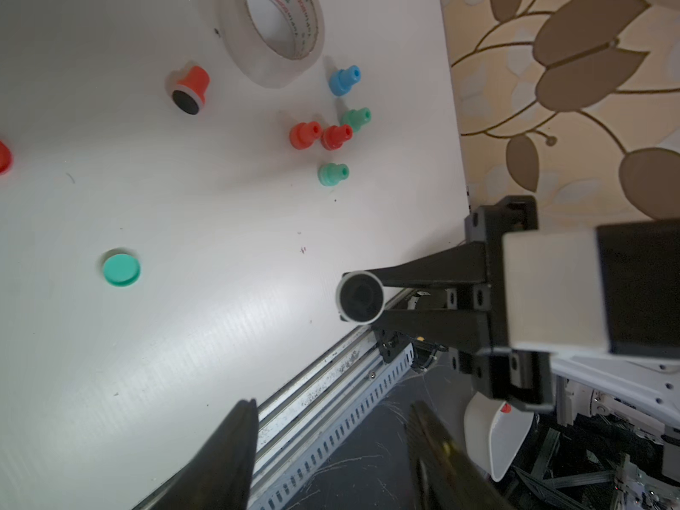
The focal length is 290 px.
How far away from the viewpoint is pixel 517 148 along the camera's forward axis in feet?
1.89

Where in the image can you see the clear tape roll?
(262,66)

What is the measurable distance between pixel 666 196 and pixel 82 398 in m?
0.79

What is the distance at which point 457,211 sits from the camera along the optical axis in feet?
1.88

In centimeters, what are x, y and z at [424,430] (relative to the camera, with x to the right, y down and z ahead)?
(2.3, 4.6, 8.0)

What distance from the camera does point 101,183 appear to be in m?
0.23

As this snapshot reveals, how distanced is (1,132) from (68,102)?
0.151 feet

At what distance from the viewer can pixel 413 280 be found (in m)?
0.17

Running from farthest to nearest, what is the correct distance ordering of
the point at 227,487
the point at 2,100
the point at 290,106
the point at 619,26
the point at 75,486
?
the point at 619,26, the point at 290,106, the point at 75,486, the point at 2,100, the point at 227,487

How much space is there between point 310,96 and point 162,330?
0.961 feet

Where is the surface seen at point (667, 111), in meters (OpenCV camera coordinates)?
(0.475, -0.196, 0.425)

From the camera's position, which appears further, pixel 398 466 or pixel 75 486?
pixel 398 466

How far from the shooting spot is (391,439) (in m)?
0.48

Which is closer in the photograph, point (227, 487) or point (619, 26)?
point (227, 487)

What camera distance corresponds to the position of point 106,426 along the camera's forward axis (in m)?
0.24

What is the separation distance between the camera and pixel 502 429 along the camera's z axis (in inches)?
27.23

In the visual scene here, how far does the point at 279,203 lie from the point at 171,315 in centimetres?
15.5

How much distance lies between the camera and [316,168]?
0.36 meters
